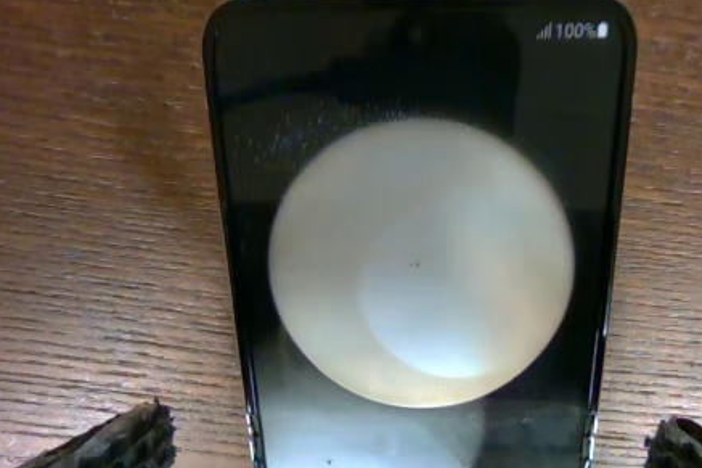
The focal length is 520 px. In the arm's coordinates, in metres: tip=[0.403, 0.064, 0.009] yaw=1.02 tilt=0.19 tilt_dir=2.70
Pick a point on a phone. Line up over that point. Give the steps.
Phone: at (421, 274)
Spot straight below the gripper: (418, 414)
Error right in the image: about 0.001 m
Error up in the image: about 0.030 m
Image right, in the arm's axes = (cos(yaw), sin(yaw)) = (cos(1.02), sin(1.02)) = (0.523, 0.852)
Image up, in the arm's axes = (-sin(yaw), cos(yaw)) = (-0.852, 0.523)
Move = error right * image right + error up * image up = 0.001 * (0.523, 0.852) + 0.030 * (-0.852, 0.523) = (-0.025, 0.017) m
Target = tip + move = (0.403, 0.064) + (-0.025, 0.017) = (0.378, 0.081) m
Length of the move = sqrt((-0.025)^2 + 0.017^2) = 0.030 m
Lined up to begin with (within 0.02 m)? 0.030 >= 0.02, so no
